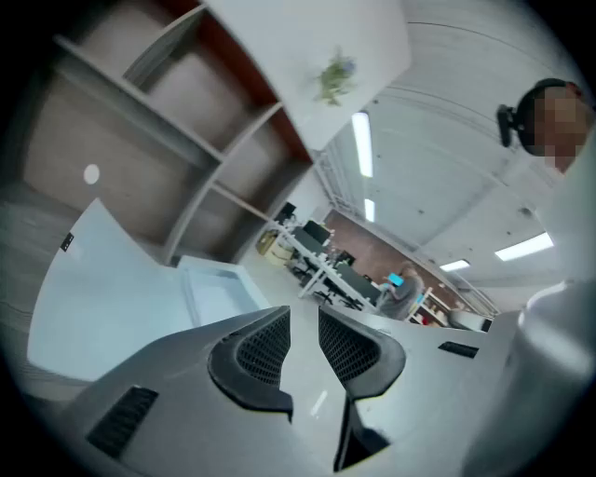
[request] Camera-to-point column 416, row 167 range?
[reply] 1.74m
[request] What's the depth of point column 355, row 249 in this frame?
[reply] 4.69m
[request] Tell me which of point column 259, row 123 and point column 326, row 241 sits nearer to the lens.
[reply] point column 259, row 123
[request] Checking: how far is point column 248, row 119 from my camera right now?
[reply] 0.34m
